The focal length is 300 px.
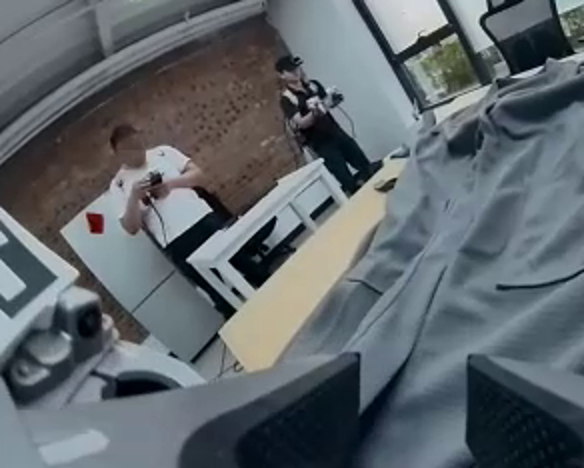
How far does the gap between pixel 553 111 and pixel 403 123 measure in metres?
2.90

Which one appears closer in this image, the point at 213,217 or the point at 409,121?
the point at 213,217

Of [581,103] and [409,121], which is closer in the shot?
[581,103]

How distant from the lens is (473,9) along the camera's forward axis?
1.79 meters

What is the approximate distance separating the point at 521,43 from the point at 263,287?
6.530 ft

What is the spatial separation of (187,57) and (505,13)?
313.9 cm

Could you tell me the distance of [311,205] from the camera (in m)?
3.66

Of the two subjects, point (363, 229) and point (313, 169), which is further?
point (313, 169)

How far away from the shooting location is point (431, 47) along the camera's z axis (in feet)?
7.78

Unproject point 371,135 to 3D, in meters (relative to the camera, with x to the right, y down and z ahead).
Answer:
(0.895, -1.200, 3.439)

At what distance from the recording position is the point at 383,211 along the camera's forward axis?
52.0 centimetres

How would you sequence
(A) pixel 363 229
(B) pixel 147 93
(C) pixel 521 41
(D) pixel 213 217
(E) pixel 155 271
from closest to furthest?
1. (A) pixel 363 229
2. (C) pixel 521 41
3. (D) pixel 213 217
4. (E) pixel 155 271
5. (B) pixel 147 93

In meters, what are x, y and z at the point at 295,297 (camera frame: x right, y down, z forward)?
(0.002, 0.099, 0.487)

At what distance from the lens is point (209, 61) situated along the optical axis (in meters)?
3.25

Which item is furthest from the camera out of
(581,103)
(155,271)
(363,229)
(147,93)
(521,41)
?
(147,93)

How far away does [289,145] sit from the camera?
11.884ft

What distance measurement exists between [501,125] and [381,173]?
0.35m

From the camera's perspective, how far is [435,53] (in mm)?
2383

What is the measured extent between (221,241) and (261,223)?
9.81 inches

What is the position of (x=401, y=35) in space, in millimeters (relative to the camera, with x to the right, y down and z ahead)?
(950, -2024, 2534)

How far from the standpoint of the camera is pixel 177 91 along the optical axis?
316.1cm

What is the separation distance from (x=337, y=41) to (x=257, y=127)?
1.30 metres

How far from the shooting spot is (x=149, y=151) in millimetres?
1959
